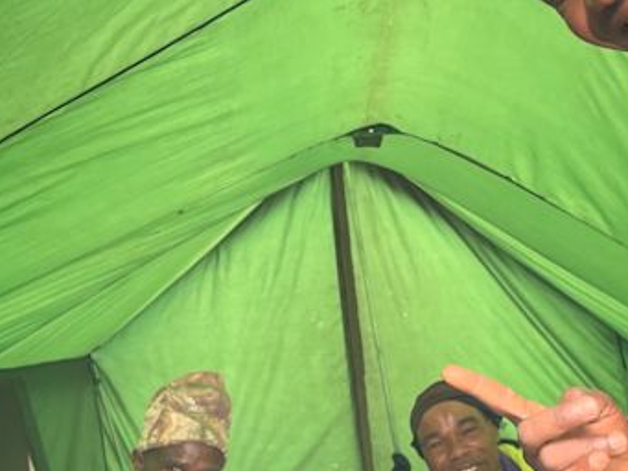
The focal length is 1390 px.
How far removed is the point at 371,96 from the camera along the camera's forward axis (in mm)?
3985

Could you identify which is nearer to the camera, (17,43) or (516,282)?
(17,43)

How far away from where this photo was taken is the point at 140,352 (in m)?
5.13

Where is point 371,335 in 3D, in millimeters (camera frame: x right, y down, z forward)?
(223, 392, 5422)

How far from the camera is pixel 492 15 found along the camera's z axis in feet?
10.3

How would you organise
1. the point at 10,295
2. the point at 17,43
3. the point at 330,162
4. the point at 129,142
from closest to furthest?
the point at 17,43 < the point at 129,142 < the point at 10,295 < the point at 330,162

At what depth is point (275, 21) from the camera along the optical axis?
306 cm

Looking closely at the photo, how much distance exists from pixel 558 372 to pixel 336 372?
0.86m

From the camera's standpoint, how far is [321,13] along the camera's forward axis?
10.5 ft

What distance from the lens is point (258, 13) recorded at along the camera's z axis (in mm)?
2969

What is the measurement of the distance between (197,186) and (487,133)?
79 centimetres

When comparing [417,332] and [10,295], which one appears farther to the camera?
[417,332]

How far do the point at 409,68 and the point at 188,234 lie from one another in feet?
3.50

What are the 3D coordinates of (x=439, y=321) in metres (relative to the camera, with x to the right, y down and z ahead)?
(0.48, 0.33, 5.31)

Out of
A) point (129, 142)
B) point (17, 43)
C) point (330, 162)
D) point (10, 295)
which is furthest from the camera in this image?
point (330, 162)

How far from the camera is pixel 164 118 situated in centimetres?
310

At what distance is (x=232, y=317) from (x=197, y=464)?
5.52 ft

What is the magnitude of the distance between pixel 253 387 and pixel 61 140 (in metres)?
2.53

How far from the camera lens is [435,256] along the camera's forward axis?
17.2 feet

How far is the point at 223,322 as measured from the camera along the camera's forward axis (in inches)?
205

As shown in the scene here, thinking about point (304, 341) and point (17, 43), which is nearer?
point (17, 43)

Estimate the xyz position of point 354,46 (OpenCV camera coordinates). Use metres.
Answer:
(0.10, -0.47, 3.49)

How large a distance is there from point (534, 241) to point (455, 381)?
318cm
